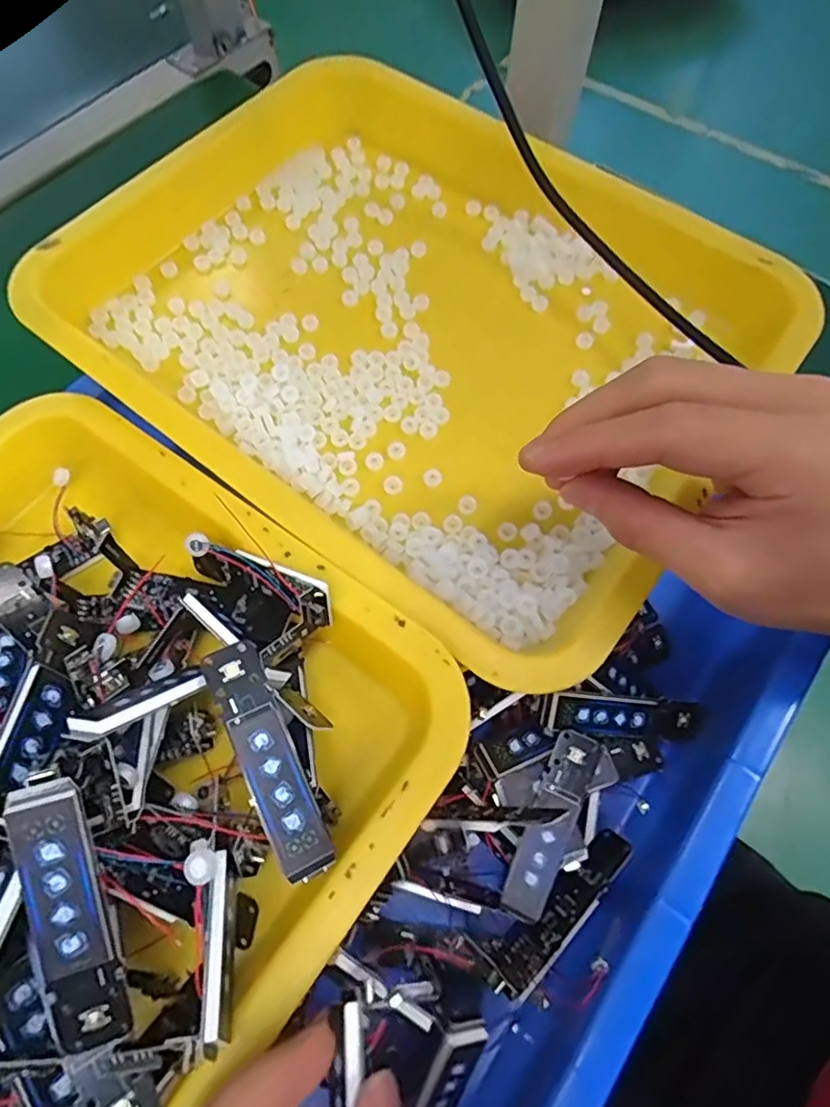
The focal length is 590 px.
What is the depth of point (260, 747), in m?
0.19
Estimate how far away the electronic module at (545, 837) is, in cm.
25.2
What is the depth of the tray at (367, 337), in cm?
30.4
